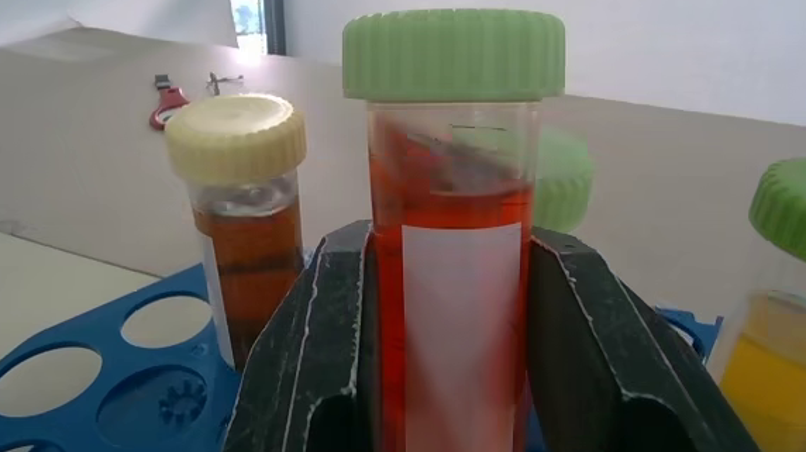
Q1. Tell me if the cream cap would slide into a 8 cm opening without touching the sides.
(A) Yes
(B) No
A1. A

Q2. i need the depth for the cream cap
(A) 8.4 cm
(B) 13.1 cm
A2. B

